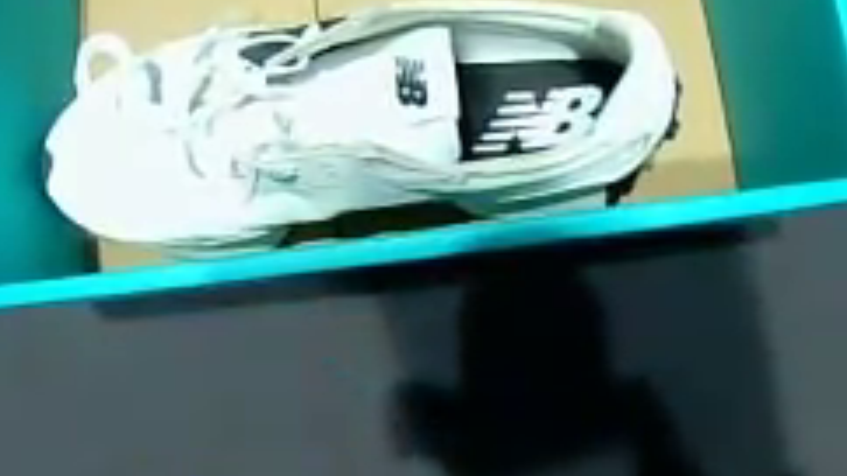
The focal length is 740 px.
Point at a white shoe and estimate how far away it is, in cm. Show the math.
Pixel: (344, 124)
Opposite edges: (349, 15), (370, 210)
Apparent size = sqrt((370 - 349)^2 + (210 - 15)^2) = 196 px
Physical size ≈ 7.7 cm
Depth = focal length * physical size / apparent size = 740 * 7.7 / 196 = 29.1 cm
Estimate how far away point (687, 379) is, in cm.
38.3
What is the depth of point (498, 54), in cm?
32.4
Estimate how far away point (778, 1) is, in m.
0.30
